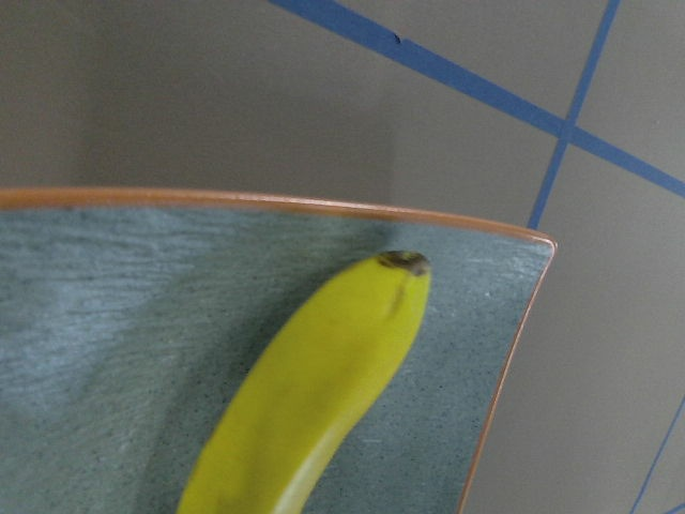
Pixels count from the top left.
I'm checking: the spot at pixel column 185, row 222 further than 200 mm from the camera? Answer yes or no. no
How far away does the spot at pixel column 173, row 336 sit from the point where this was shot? ~152 mm
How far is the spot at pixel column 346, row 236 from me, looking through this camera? ~161 mm
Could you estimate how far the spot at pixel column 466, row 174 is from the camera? ~254 mm
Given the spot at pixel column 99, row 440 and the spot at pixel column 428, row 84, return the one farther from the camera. the spot at pixel column 428, row 84
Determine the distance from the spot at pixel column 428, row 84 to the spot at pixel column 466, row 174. ~53 mm
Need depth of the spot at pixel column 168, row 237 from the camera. ~126 mm
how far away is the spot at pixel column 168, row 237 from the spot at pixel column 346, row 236 ~57 mm
